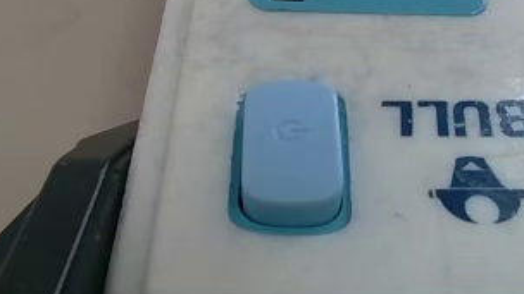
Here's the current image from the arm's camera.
If both were moved onto an empty tray, which would take up more of its surface, the power strip or the pale blue switch?
A) the power strip
B) the pale blue switch
A) the power strip
If a slot were cut just big enough for the pale blue switch to pass through lying flat, could the power strip also pass through it?
A) no
B) yes
A) no
Is the power strip less or more of a hazard to an arm working on the right side of the view than to one on the left?
A) more
B) less
A) more
Sliding a ruler held flat across the picture from its bottom edge upward, which of the pale blue switch or the power strip does the ruler reach first?
A) the pale blue switch
B) the power strip
B) the power strip
Would nudging the camera rightward bring the power strip closer to the middle of the view?
A) yes
B) no
A) yes
